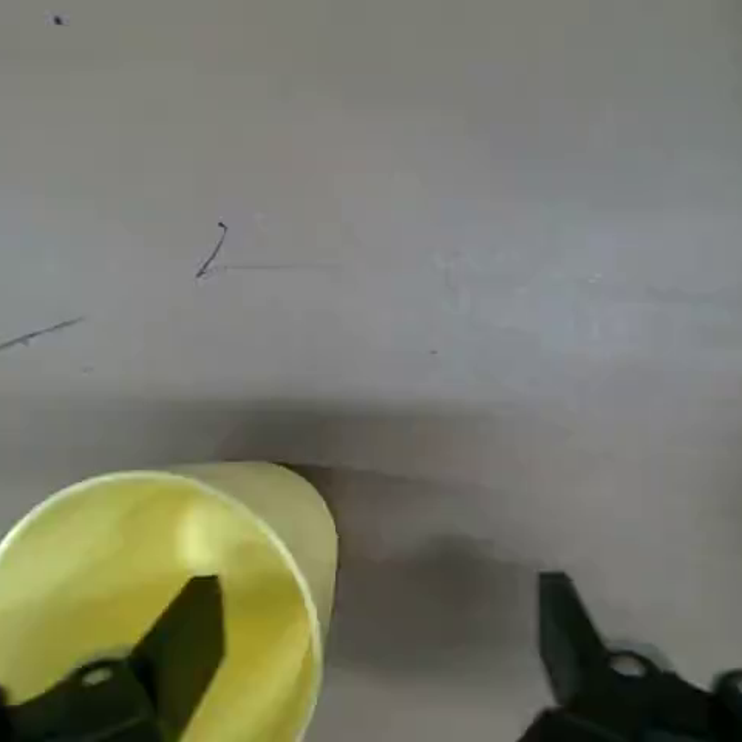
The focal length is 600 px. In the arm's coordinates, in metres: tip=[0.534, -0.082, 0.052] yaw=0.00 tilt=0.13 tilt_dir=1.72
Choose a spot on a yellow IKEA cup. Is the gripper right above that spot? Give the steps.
Yellow IKEA cup: pixel (91, 565)
Where the gripper would land: (396, 535)
Error right in the image ≈ -0.076 m
Error up in the image ≈ 0.005 m, after correcting for the viewing angle (in raw pixels, the point is below the landing spot)
Image right, in the arm's axes = (cos(yaw), sin(yaw)) = (cos(0.00), sin(0.00)) = (1.000, 0.000)
Image up, in the arm's axes = (-sin(yaw), cos(yaw)) = (0.000, 1.000)
Move = error right * image right + error up * image up = -0.076 * (1.000, 0.000) + 0.005 * (0.000, 1.000) = (-0.076, 0.005) m
New position = tip + move = (0.534, -0.082) + (-0.076, 0.005) = (0.458, -0.077) m
Length of the move = sqrt((-0.076)^2 + 0.005^2) = 0.076 m
Lined up (within 0.02 m)? 0.076 >= 0.02, so no
